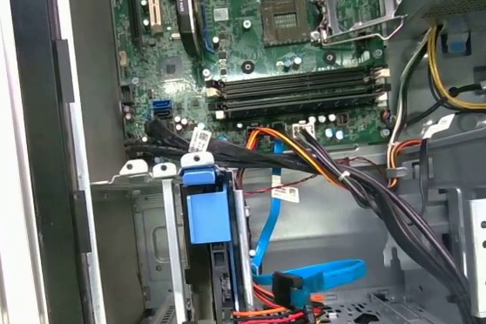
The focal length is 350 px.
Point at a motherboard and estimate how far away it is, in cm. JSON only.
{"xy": [227, 63], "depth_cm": 32.0}
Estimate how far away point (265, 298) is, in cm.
20.4
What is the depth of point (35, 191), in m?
0.170
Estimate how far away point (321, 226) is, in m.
0.339
